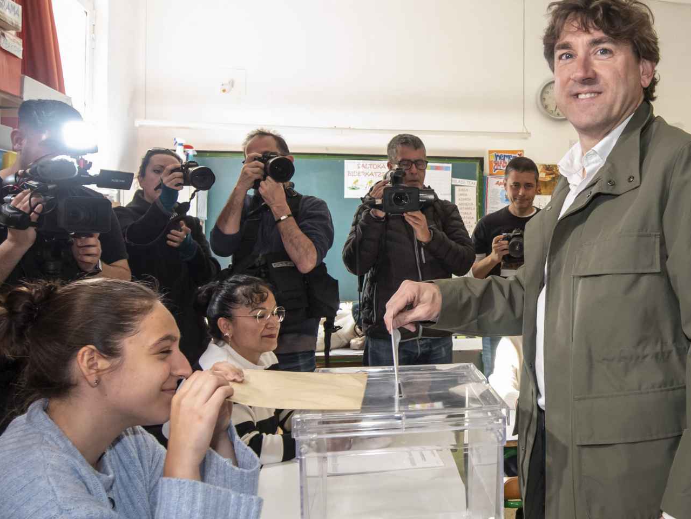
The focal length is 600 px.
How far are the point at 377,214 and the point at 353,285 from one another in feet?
8.01

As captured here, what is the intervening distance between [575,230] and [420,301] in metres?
0.31

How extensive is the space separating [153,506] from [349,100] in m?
4.06

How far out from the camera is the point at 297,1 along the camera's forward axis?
185 inches

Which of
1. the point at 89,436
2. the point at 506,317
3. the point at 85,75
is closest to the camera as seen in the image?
the point at 89,436

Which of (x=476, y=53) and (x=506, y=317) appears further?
(x=476, y=53)

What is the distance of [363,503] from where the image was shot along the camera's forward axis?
0.94 meters

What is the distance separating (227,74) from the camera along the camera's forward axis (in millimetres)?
4687

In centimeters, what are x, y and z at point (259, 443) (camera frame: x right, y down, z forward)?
(-23, 50, 165)

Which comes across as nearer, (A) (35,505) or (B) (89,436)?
(A) (35,505)

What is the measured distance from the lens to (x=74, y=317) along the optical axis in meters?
1.07

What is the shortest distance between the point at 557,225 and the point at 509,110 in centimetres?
415

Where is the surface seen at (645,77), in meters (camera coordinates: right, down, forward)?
(0.57, -0.35, 1.10)

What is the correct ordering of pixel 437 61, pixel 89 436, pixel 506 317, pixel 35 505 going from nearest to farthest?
pixel 35 505
pixel 89 436
pixel 506 317
pixel 437 61

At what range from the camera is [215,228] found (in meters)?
2.31

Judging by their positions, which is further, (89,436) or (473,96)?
(473,96)

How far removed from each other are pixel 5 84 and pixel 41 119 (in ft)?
1.95

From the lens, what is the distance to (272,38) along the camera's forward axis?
470 cm

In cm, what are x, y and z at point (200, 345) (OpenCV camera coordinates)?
(-57, 34, 242)

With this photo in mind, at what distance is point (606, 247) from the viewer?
3.11ft

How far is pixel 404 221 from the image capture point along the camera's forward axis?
255 centimetres

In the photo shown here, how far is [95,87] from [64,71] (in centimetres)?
27

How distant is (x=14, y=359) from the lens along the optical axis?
1.15 metres
